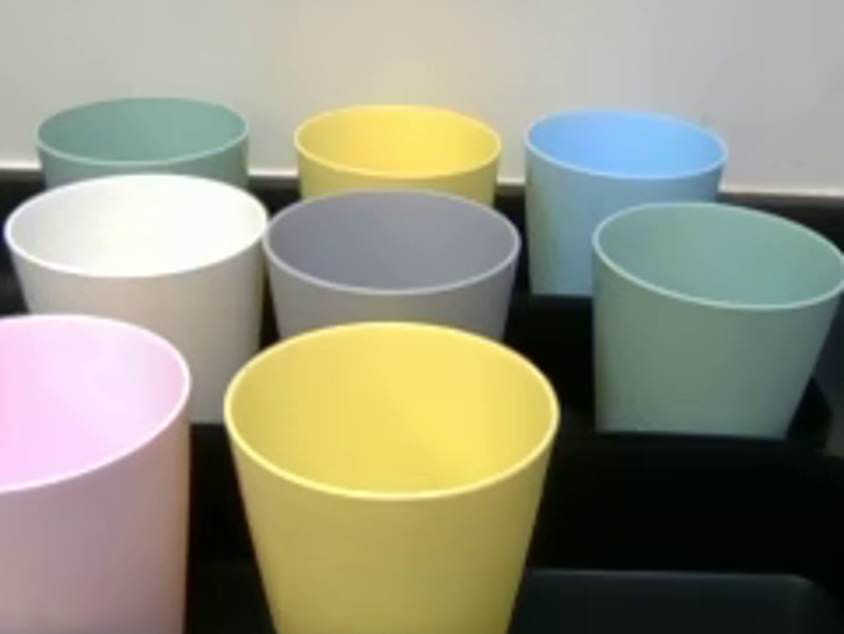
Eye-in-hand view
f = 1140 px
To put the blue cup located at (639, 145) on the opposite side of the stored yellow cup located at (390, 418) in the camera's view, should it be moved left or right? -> left
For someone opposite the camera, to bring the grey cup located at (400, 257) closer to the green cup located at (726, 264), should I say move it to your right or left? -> left
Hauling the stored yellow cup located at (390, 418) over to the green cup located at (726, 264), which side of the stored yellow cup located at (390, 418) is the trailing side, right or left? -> left
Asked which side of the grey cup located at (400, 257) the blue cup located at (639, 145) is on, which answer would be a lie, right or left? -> left
